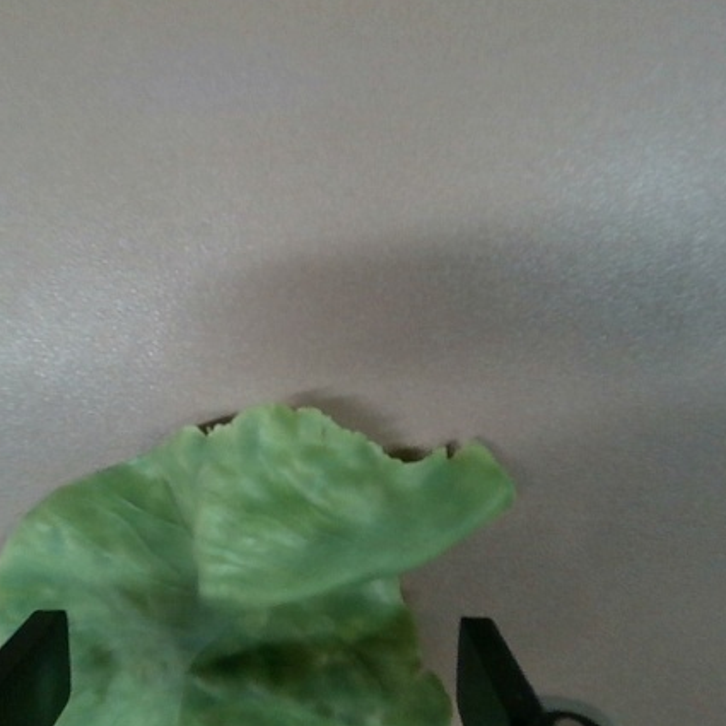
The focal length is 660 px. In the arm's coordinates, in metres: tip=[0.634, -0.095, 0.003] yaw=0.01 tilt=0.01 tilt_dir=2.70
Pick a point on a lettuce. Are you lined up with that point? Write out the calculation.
Lettuce: at (241, 605)
Going straight down, the gripper lands at: (264, 648)
Gap right in the image ~ -0.004 m
Gap up in the image ~ 0.017 m
Image right, in the arm's axes = (cos(yaw), sin(yaw)) = (cos(0.01), sin(0.01)) = (1.000, 0.010)
Image up, in the arm's axes = (-sin(yaw), cos(yaw)) = (-0.010, 1.000)
Move = gap right * image right + gap up * image up = -0.004 * (1.000, 0.010) + 0.017 * (-0.010, 1.000) = (-0.004, 0.017) m
Target = tip + move = (0.634, -0.095) + (-0.004, 0.017) = (0.630, -0.078) m
Length of the move = sqrt((-0.004)**2 + 0.017**2) = 0.017 m
Lined up (within 0.02 m)? 0.017 < 0.02, so yes
